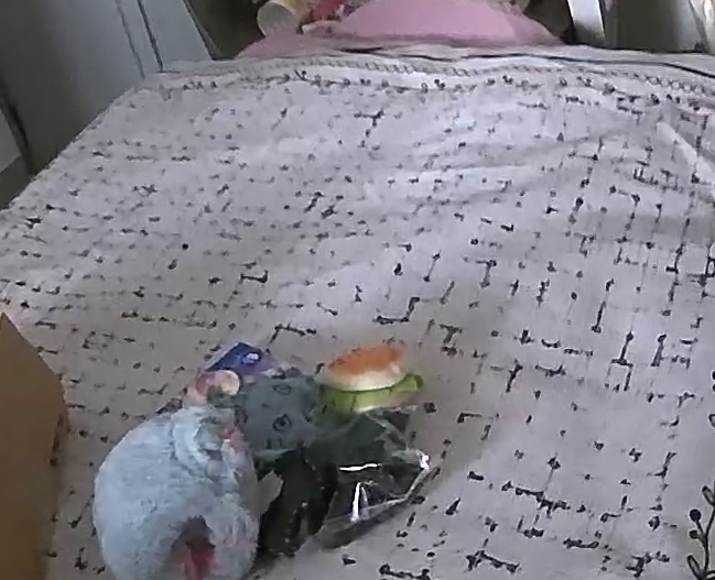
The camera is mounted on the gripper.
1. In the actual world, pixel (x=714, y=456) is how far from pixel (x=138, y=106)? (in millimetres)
740 mm
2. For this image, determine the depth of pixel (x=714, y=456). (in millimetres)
397 mm
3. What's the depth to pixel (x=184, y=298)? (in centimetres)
60.1 cm
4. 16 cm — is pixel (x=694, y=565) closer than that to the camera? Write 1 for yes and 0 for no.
0
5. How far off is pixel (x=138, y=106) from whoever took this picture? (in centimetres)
91.5 cm
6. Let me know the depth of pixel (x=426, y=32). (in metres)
0.934 m
